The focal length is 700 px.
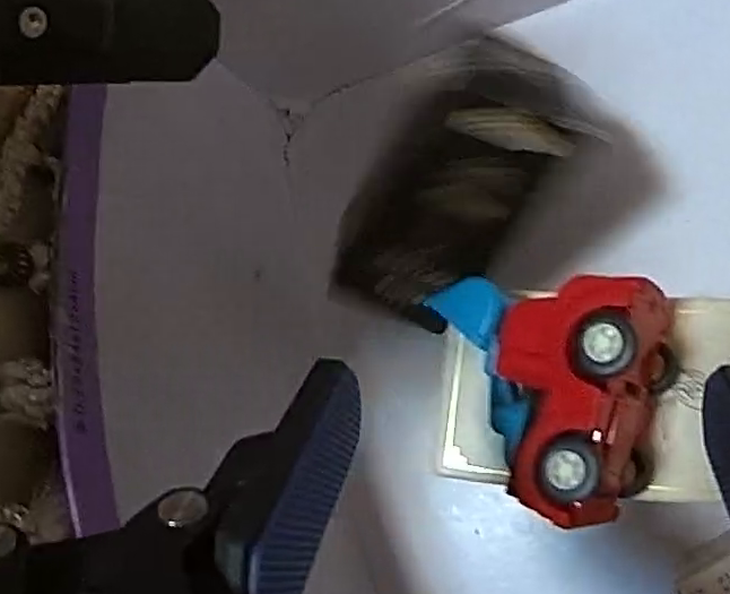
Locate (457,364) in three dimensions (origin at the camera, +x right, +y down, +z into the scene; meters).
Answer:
(0.023, 0.017, 0.178)

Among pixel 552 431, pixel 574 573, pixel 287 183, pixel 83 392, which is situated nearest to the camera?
pixel 552 431

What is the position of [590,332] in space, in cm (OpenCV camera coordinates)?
(4.3, 0.7, 13.0)

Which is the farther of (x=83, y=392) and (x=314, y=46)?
(x=314, y=46)

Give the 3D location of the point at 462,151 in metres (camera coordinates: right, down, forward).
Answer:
(0.027, -0.040, 0.187)

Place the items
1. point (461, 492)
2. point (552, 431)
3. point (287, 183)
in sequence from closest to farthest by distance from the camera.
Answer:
point (552, 431), point (461, 492), point (287, 183)

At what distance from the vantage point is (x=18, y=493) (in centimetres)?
14.1

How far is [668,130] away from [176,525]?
0.673 ft

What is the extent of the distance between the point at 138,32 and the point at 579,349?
0.101 meters

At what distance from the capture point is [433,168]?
189 mm

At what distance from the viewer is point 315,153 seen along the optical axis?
0.908 feet

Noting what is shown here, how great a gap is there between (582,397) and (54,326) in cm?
12.0

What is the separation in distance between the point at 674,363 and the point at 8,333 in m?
0.158

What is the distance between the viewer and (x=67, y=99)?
7.12 inches

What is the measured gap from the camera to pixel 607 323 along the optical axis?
0.421 ft

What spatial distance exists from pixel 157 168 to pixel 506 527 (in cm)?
15.5

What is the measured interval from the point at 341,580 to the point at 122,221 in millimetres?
130

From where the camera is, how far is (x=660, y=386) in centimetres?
15.1

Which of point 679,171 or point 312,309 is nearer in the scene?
point 679,171

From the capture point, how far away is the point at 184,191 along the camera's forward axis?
212 mm

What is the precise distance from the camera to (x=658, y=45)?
0.733 feet

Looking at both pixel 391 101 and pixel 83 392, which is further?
pixel 391 101

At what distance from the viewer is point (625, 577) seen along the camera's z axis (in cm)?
19.3
